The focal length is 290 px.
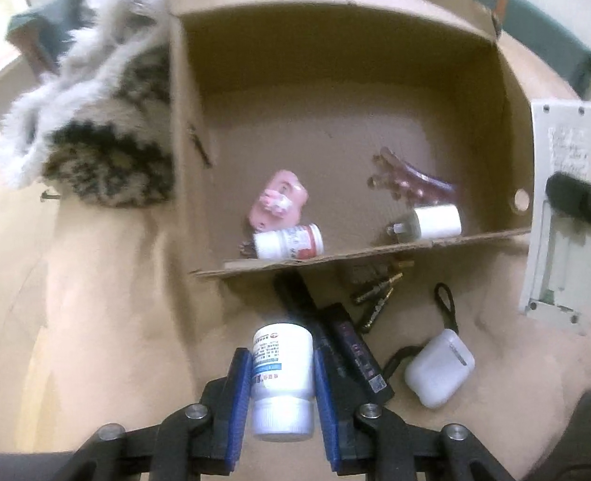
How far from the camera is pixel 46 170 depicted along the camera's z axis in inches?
8.24

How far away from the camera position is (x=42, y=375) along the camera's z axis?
0.164 meters

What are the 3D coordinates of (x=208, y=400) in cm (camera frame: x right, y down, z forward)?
(-2.7, 4.9, 7.8)

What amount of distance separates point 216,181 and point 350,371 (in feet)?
0.563

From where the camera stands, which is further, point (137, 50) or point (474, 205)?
point (474, 205)

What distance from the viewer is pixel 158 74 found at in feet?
0.630

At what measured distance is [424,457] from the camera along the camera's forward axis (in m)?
0.056

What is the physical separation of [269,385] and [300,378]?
12mm

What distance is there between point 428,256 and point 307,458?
0.585 feet

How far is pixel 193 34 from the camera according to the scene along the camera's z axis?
0.520 ft

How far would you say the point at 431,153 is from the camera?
0.819ft

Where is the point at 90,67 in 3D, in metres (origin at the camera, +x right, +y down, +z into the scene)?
(-0.210, -0.194, 0.211)

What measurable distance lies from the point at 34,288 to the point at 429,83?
46.2 cm

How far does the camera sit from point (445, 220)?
0.201m

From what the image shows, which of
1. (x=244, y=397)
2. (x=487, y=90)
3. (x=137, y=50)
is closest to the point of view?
(x=244, y=397)

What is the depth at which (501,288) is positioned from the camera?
8.44 inches

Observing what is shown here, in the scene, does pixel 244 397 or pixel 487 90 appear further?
pixel 487 90

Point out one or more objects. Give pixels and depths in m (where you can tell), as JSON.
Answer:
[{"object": "blue label", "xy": [283, 374], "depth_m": 0.099}, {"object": "strap", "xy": [393, 362], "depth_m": 0.181}, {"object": "small red-labelled bottle", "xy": [290, 246], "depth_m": 0.198}, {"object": "white charger plug", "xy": [432, 223], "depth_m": 0.200}, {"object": "cardboard box", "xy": [186, 100]}, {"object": "pink toy", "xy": [278, 199], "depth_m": 0.215}]
